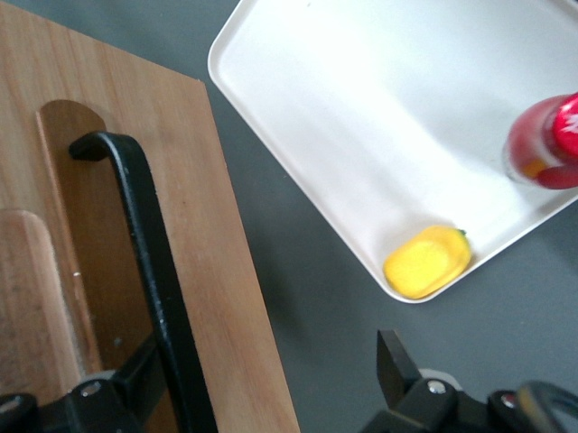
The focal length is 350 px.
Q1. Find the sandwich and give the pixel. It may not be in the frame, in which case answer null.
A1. null

